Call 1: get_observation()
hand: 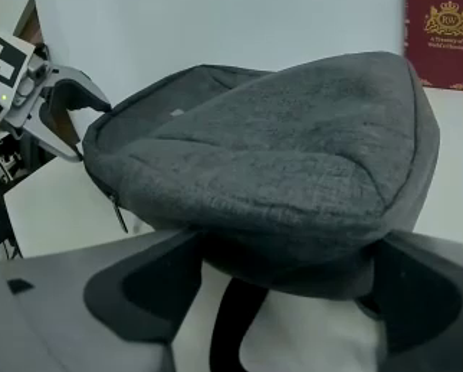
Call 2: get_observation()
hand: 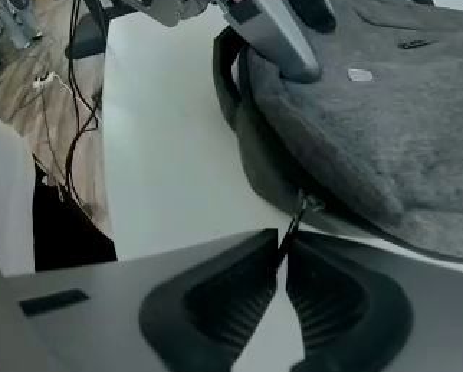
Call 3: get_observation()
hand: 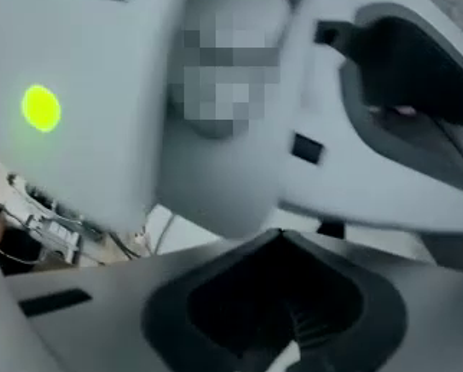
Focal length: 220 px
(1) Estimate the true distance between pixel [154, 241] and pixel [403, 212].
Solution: Roughly 32.5 cm.
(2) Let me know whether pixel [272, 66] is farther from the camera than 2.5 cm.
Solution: Yep.
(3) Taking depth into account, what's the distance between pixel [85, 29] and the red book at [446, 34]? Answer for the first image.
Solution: Roughly 124.2 cm.
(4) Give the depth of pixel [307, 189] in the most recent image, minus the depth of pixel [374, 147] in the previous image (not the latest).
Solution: -4.9 cm.
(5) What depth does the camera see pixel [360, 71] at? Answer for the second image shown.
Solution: Roughly 15.1 cm.
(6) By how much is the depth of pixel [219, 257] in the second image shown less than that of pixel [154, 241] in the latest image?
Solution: 24.6 cm.
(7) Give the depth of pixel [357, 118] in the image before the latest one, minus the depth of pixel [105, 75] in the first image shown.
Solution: -75.5 cm.
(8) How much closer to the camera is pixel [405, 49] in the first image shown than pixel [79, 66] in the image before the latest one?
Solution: 123.6 cm.
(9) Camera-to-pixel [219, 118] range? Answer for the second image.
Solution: Roughly 17.4 cm.
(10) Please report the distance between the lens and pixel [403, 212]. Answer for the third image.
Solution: Roughly 6.3 cm.
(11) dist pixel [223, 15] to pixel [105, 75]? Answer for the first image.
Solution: Roughly 68.4 cm.
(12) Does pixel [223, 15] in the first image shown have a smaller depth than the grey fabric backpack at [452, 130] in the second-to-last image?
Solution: Nope.
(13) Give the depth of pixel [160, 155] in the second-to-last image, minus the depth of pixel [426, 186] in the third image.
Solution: 10.5 cm.
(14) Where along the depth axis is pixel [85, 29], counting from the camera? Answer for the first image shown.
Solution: Roughly 72.6 cm.
